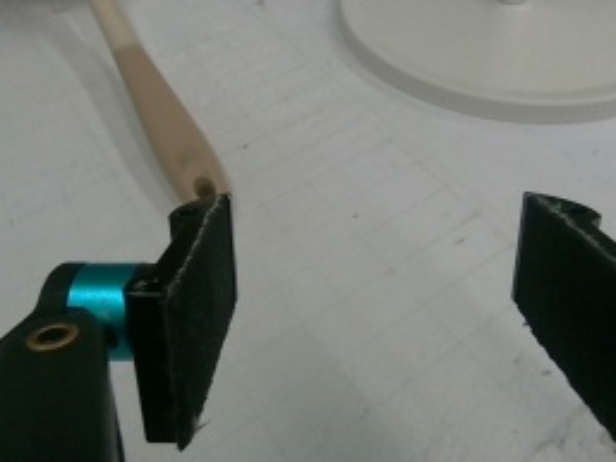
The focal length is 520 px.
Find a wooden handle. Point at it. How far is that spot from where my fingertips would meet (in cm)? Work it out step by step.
Where the fingertips would meet: at (364, 242), depth: about 11.2 cm
Wooden handle: at (180, 147), depth: about 23.3 cm
Forward = object depth - fingertip depth = 23.3 - 11.2 = 12.1 cm
Right of the fingertips: about -7.2 cm
Down from the fingertips: about -3.6 cm
Total distance = sqrt(forward^2 + right^2 + down^2) = sqrt(12.1^2 + (-7.2)^2 + (-3.6)^2) = 14.5 cm
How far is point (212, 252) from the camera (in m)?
0.092
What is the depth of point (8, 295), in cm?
20.3
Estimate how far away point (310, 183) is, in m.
0.236
